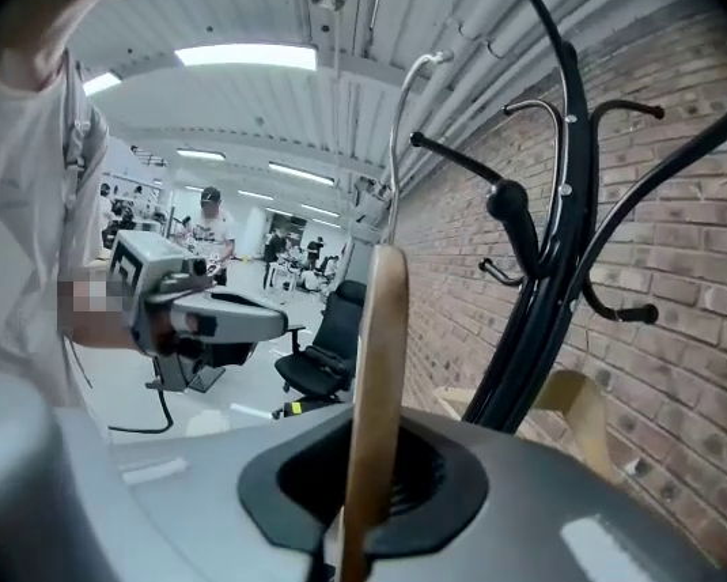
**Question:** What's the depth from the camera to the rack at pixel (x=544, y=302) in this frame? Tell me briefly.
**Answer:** It's roughly 14.5 centimeters from the lens.

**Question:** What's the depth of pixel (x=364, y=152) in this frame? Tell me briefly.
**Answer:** It's roughly 273.1 centimeters from the lens.

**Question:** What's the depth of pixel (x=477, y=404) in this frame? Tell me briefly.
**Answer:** It's roughly 17.8 centimeters from the lens.

